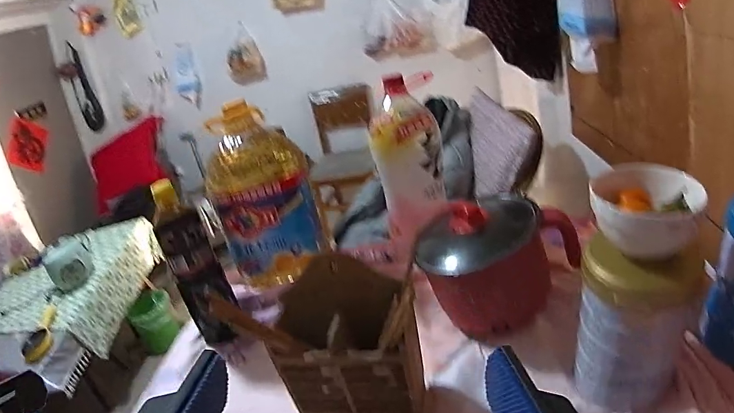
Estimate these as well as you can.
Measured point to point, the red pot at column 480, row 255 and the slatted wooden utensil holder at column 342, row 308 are 0.164 meters apart.
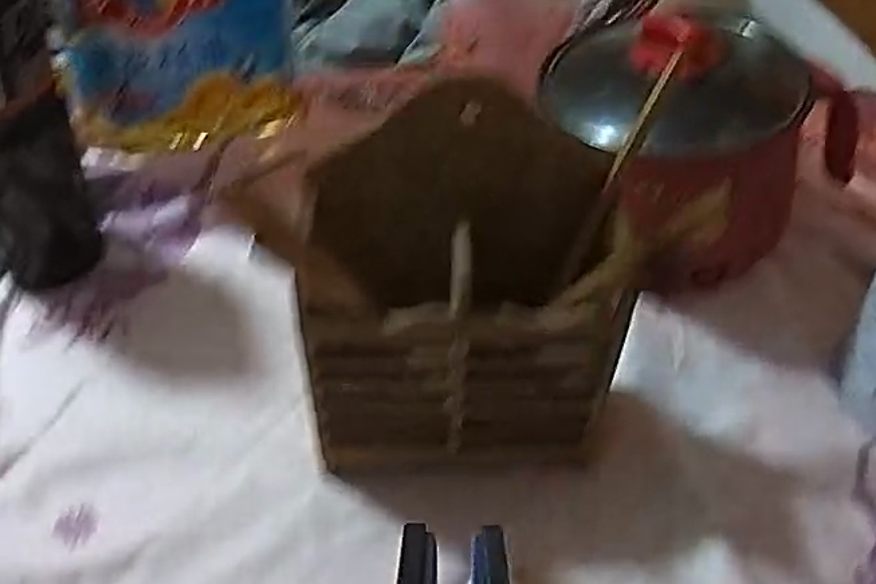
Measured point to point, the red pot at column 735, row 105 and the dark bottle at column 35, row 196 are 0.425 meters apart.
